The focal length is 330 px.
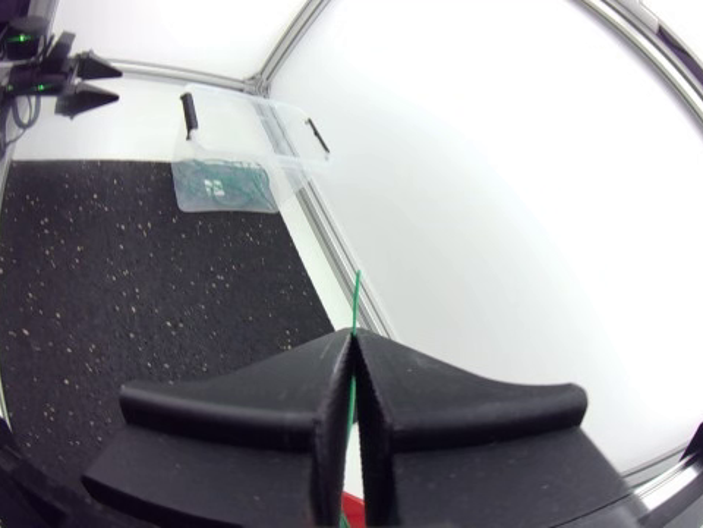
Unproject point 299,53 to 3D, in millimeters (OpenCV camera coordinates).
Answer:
(-156, -614, 829)

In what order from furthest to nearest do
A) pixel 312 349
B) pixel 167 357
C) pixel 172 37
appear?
pixel 172 37
pixel 167 357
pixel 312 349

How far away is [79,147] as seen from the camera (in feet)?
1.522

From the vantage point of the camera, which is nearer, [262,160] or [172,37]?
[262,160]

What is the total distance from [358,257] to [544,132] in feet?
1.546

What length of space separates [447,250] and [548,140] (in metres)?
0.273

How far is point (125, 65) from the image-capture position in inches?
23.92

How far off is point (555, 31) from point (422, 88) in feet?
0.973

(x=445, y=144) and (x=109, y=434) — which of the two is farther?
(x=445, y=144)

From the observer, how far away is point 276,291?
602 millimetres

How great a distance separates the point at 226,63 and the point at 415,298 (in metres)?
0.848

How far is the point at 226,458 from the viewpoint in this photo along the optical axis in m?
0.036

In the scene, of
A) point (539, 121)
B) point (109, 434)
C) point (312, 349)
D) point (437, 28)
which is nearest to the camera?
point (312, 349)

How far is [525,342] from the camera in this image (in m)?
0.511

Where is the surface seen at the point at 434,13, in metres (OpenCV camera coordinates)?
(0.173, -0.521, 0.538)

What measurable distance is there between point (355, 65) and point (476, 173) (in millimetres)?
413

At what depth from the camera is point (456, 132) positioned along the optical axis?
55.9 cm

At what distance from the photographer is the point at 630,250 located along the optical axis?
1.231ft

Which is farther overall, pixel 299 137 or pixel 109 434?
pixel 299 137

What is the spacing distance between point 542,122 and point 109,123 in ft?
2.808

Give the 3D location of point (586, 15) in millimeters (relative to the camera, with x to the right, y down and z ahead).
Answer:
(405, -420, 339)

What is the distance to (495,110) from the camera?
0.500 m

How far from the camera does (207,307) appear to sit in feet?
1.633
